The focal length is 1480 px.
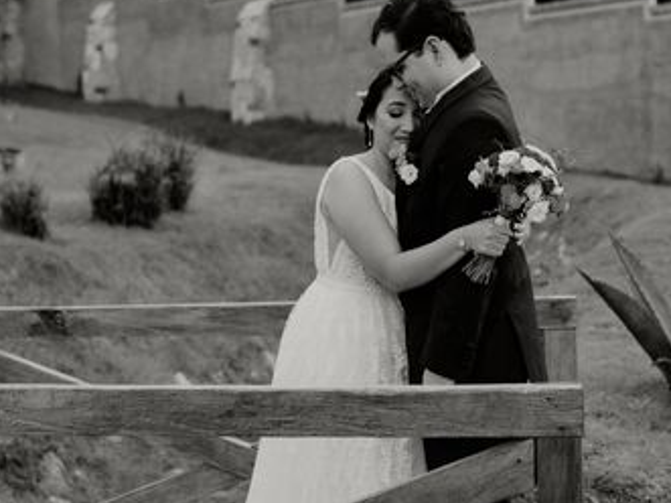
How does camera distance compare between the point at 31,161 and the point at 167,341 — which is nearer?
the point at 167,341

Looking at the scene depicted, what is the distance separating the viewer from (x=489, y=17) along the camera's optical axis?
22.8 meters

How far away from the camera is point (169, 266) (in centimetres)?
1365

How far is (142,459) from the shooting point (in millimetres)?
9840

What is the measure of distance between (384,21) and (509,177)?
65cm

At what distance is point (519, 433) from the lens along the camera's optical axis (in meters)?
3.26

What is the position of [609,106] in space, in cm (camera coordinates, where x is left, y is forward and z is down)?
(-392, 2108, -207)

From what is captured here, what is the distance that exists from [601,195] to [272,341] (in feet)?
21.7

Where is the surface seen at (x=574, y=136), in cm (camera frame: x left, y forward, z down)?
(-351, 2163, -168)

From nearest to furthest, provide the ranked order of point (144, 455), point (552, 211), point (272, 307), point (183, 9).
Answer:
point (552, 211) < point (272, 307) < point (144, 455) < point (183, 9)

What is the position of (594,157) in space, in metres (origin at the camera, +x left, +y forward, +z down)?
(-3.77, 21.39, -1.37)

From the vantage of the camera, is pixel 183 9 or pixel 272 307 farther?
pixel 183 9

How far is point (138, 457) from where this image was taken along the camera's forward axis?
9880 mm

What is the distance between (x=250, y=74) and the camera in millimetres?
27961

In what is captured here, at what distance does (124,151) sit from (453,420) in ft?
40.8

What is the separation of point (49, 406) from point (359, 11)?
2241 cm

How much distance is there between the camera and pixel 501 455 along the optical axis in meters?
3.30

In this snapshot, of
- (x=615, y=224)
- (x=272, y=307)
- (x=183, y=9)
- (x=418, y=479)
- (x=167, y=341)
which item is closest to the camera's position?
(x=418, y=479)

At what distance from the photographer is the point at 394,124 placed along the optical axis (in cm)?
431

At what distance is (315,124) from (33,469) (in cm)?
1776

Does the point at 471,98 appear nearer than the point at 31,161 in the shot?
Yes

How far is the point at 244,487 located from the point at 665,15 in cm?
1348

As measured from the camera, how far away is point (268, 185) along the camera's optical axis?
1834 centimetres
